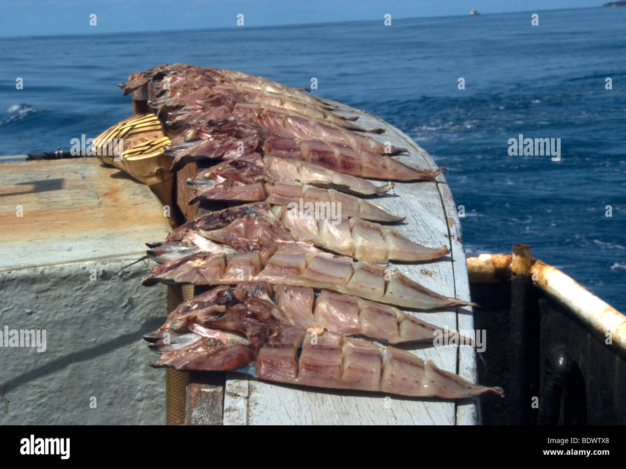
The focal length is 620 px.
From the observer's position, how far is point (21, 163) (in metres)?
6.80

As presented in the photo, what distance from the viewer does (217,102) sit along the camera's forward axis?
18.9 ft

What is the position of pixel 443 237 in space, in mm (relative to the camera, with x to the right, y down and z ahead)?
(854, 21, 4095)

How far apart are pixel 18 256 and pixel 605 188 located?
62.0 ft

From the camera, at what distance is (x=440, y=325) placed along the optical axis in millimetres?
3108

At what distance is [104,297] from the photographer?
419 cm

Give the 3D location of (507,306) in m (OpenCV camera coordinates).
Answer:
(1.96, 0.72, 6.29)

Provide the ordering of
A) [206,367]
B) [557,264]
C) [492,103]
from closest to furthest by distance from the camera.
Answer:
[206,367]
[557,264]
[492,103]

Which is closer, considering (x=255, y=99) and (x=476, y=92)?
(x=255, y=99)

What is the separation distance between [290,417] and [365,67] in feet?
167

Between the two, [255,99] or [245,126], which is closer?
[245,126]

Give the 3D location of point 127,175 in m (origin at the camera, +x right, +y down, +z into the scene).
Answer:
(-1.88, -0.60, 6.32)

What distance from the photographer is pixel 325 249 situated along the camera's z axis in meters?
3.61

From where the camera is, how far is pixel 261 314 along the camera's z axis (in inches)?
114

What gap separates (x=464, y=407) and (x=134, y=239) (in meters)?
2.82

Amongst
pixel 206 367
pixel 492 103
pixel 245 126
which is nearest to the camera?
pixel 206 367

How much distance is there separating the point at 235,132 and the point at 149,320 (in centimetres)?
160

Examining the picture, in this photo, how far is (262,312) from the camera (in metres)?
2.90

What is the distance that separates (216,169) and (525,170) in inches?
776

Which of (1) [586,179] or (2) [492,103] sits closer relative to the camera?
(1) [586,179]

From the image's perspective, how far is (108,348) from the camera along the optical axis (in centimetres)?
433

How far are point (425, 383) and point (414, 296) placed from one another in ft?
2.20

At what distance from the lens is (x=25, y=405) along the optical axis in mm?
4228
